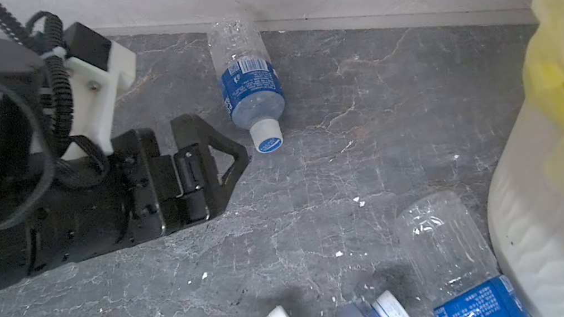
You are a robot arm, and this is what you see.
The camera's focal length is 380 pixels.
**Question:** To put the white cap at x=389, y=309 where the bottle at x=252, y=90 is, should it go right or left in the photo?
**Answer:** left

**Question:** Hey, in this wrist-cam shot, is the bottle down or up from the white cap at x=389, y=309?
**Answer:** up

**Question:** Does the bottle measure wider than 4 centimetres? Yes or no?
**Answer:** yes

